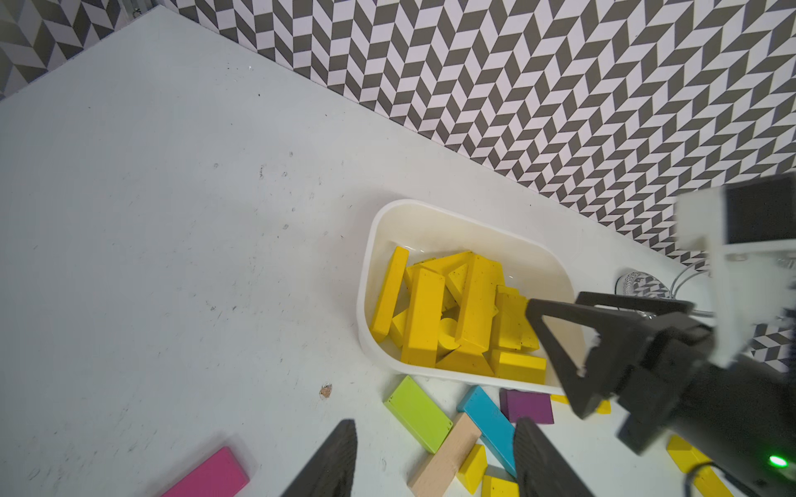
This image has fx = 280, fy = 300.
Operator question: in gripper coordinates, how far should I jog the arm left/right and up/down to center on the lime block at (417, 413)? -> left: 0.3 cm, down: 14.0 cm
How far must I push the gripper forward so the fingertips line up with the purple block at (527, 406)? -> 14.2 cm
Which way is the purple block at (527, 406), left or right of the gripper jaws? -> right
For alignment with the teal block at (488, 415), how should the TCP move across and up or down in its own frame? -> right: 6.8 cm, down: 16.5 cm
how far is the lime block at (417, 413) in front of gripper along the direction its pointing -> 10.8 cm
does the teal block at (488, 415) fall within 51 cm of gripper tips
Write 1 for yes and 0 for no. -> 1
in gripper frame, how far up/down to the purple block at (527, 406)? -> down: 17.6 cm
